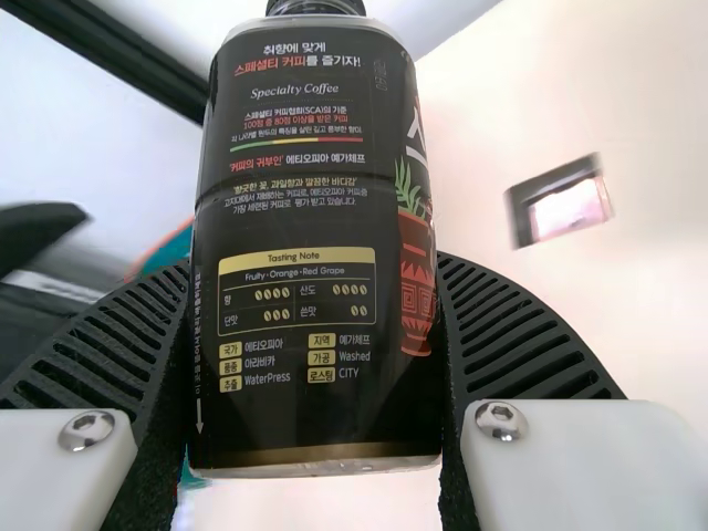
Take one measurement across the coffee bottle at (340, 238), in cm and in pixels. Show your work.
Actual size ≈ 5.4 cm
Opposite edges: (194, 238), (434, 238)
Size in pixels = 434 − 194 = 240 px
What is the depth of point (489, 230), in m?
0.324
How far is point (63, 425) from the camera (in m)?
0.063
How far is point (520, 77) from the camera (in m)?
0.350
